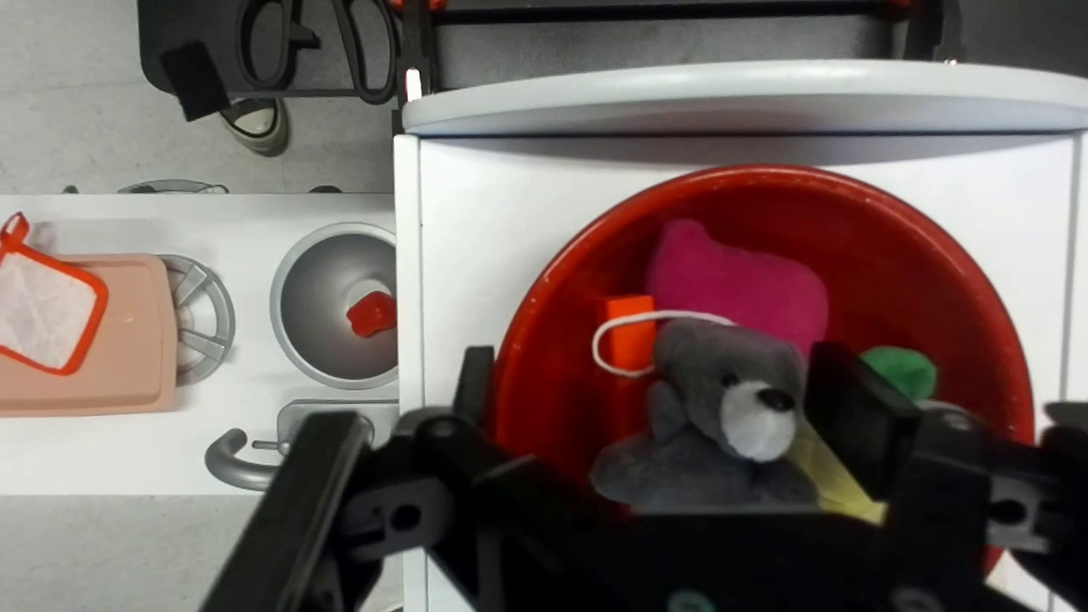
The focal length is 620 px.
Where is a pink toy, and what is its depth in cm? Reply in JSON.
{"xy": [739, 280], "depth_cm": 19.5}
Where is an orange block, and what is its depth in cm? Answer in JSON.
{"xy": [631, 331], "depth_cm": 19.0}
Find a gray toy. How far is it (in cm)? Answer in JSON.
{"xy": [722, 408], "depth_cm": 15.6}
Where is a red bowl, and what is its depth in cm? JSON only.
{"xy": [977, 290], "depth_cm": 18.0}
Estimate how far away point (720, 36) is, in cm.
34.7
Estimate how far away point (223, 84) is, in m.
0.348
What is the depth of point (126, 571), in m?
1.098
